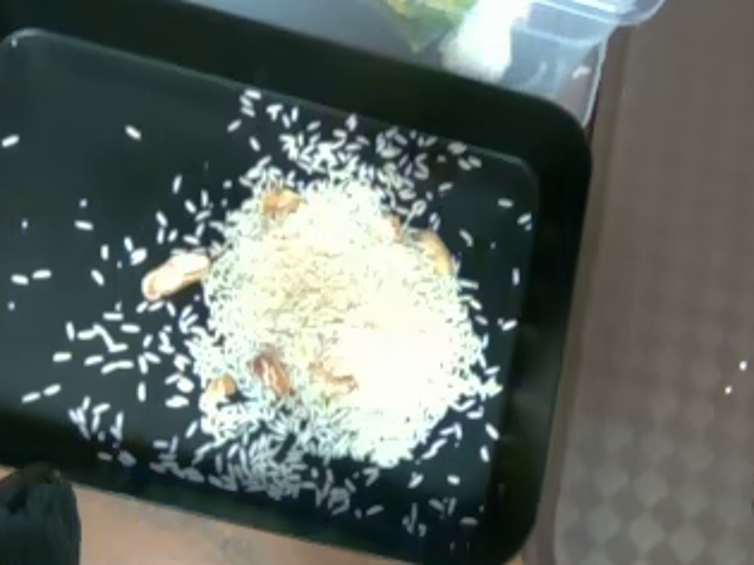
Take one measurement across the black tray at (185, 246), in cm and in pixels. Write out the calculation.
True size ≈ 19.2 cm
Endpoints: (126, 492), (240, 20)
Size in the image = √((240 - 126)² + (492 - 20)²) = 486 px
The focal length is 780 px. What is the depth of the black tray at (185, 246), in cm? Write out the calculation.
Depth = focal length × true size / size in the image = 780 × 19.2 / 486 = 30.8 cm
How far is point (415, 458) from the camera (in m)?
0.309
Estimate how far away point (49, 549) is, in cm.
8.9
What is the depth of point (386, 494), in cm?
30.3
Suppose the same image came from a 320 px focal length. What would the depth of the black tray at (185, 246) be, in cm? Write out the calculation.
Depth = focal length × true size / size in the image = 320 × 19.2 / 486 = 12.6 cm
